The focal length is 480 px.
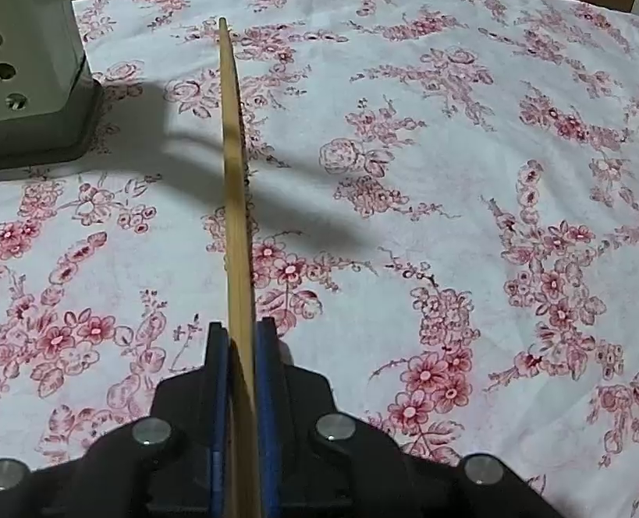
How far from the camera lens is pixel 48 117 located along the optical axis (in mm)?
160

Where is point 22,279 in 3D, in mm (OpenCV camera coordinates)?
(-100, 9, 140)

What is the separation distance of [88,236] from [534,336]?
0.502 ft

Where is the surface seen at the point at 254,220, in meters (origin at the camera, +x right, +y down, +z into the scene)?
(-0.022, -0.013, 0.163)

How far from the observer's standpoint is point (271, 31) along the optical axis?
24.2 centimetres

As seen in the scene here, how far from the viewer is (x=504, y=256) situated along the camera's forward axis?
0.523ft

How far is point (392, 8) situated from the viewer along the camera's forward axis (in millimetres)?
270

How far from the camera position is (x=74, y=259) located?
14.7 centimetres

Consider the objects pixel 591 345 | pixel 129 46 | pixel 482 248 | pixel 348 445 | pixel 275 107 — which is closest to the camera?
pixel 348 445

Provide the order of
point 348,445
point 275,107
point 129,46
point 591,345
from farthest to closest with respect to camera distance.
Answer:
point 129,46 → point 275,107 → point 591,345 → point 348,445

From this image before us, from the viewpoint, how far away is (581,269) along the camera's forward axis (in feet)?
0.516

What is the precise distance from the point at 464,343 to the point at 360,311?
0.110 ft

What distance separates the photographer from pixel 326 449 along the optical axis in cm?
7.6

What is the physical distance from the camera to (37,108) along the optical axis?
0.155m

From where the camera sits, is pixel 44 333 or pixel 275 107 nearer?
pixel 44 333

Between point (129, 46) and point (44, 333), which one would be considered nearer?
point (44, 333)

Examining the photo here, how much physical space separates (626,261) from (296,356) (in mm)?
133

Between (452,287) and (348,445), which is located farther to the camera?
(452,287)

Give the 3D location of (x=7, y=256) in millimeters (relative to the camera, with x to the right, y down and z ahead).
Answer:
(-110, 1, 145)

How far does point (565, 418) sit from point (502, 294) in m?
0.046

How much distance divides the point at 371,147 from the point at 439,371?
9.6cm

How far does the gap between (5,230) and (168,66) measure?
118 mm

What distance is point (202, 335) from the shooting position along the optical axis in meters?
0.136
